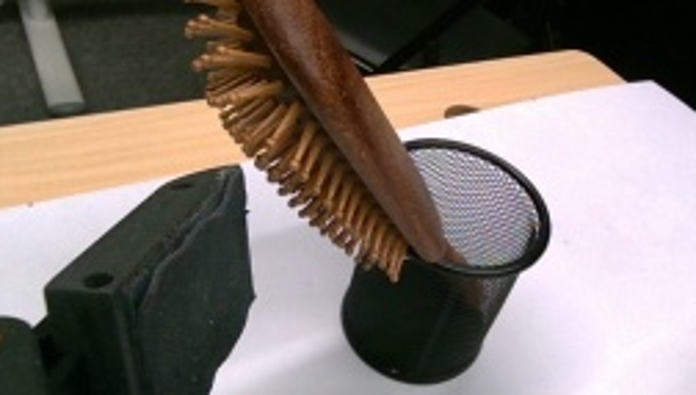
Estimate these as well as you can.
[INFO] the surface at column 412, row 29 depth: 1.027 meters.
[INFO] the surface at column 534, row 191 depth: 0.292 meters.
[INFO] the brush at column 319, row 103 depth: 0.155 meters.
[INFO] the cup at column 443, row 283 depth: 0.258 meters.
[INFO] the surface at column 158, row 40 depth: 1.647 meters.
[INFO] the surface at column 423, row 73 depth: 0.586 meters.
